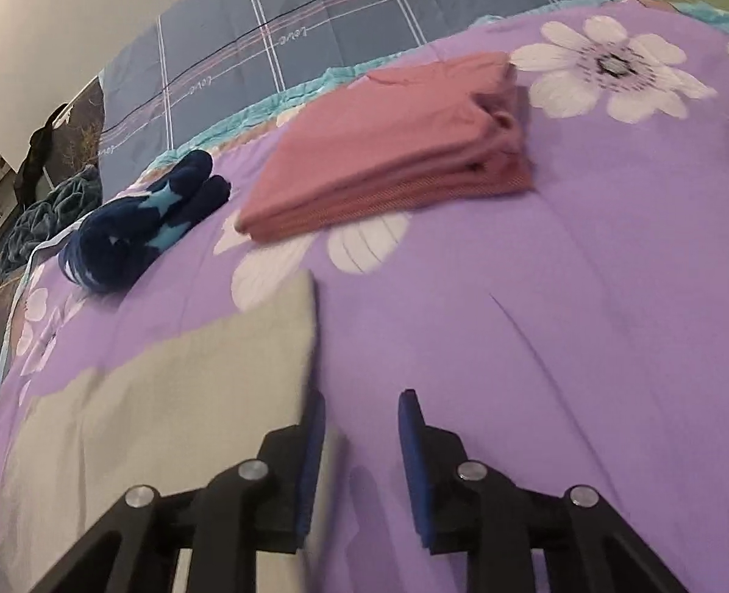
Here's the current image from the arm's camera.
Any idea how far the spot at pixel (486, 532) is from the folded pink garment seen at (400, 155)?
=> Approximately 196 millimeters.
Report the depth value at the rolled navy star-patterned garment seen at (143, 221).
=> Approximately 345 millimeters.
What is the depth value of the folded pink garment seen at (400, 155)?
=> Approximately 208 millimeters.
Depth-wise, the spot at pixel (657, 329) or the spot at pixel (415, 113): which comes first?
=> The spot at pixel (657, 329).
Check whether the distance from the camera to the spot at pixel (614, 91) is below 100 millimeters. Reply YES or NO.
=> NO.
